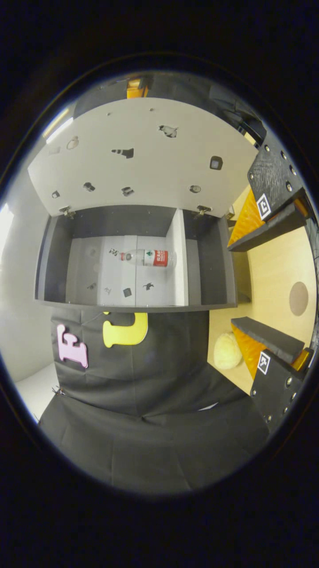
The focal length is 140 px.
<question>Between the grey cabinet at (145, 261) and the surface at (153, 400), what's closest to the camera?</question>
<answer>the grey cabinet at (145, 261)</answer>
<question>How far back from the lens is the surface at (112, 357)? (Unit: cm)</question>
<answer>74.1 centimetres</answer>
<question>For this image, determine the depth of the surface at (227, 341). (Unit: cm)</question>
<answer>50.7 centimetres</answer>
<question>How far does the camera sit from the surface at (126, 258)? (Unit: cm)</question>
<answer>51.4 centimetres</answer>
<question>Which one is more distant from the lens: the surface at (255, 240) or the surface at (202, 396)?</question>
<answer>the surface at (202, 396)</answer>
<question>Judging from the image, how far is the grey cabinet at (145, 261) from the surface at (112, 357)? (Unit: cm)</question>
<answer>64.6 centimetres</answer>
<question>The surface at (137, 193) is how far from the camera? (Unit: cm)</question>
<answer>38.6 centimetres</answer>
